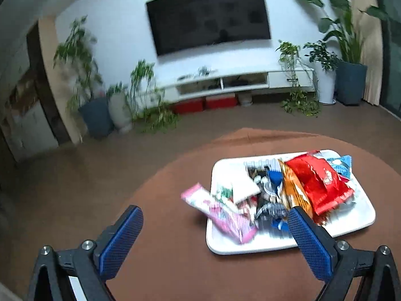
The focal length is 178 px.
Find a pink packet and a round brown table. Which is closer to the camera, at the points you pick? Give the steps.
Pink packet: at (217, 212), depth: about 25.5 cm
Round brown table: at (169, 259), depth: about 22.7 cm
Depths: 22.7 < 25.5
Answer: round brown table
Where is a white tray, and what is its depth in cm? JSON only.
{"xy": [359, 219], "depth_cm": 19.9}
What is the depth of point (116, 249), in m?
0.068
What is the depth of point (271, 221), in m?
0.240
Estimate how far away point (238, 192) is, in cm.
28.5
